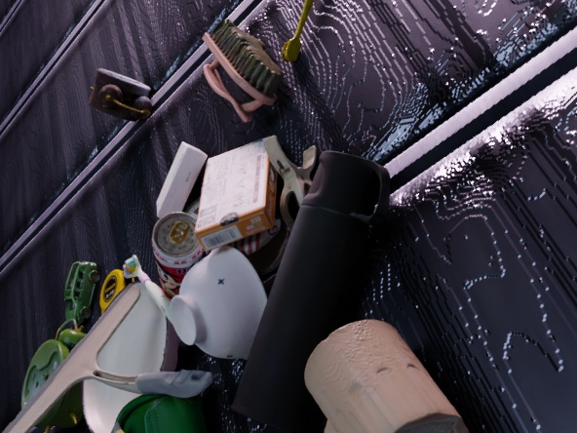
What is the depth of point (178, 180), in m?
1.028
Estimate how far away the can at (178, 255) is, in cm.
94.3
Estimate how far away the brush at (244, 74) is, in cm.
101.9
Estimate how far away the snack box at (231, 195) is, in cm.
90.6
